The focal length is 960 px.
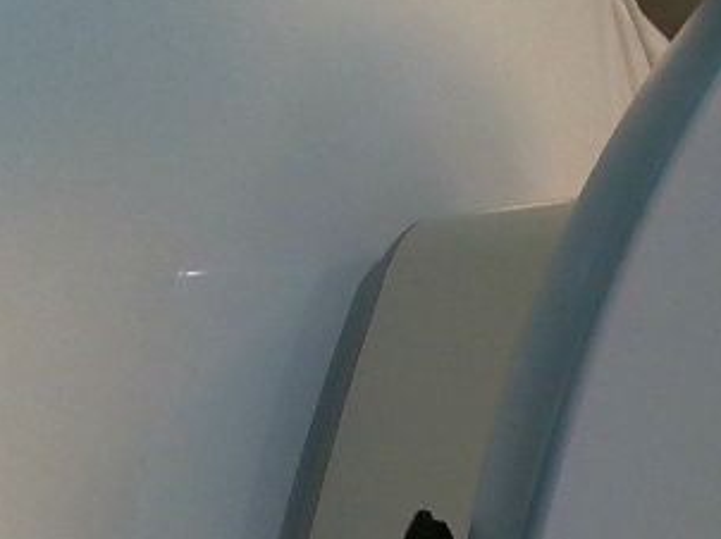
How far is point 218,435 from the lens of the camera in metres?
0.401

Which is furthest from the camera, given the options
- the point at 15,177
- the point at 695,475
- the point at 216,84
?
the point at 216,84

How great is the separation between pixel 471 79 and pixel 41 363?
0.902ft

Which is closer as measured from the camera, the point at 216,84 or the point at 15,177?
the point at 15,177

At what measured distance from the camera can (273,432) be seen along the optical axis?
41.6cm

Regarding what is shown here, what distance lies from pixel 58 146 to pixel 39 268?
0.157ft

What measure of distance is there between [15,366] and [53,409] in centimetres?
2.2

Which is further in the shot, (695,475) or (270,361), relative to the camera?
(270,361)

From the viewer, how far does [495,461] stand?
0.279 feet

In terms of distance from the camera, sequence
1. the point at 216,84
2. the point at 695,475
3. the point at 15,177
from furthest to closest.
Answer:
the point at 216,84 > the point at 15,177 > the point at 695,475

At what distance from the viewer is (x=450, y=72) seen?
508mm

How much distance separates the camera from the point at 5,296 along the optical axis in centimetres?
35.3

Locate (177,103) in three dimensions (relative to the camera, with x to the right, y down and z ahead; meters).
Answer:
(-0.076, -0.069, 0.406)

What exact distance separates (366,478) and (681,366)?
0.279 meters

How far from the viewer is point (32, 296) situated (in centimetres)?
36.0

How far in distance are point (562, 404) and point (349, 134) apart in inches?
15.31

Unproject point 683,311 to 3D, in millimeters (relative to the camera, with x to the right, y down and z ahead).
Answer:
(41, 5, 119)

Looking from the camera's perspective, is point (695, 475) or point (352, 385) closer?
point (695, 475)

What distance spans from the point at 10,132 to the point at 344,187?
0.155 metres

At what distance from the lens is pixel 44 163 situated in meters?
0.368

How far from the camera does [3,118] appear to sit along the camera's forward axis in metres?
0.360

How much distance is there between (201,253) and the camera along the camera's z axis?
405 mm

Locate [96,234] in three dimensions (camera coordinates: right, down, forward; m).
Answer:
(-0.103, -0.013, 0.378)
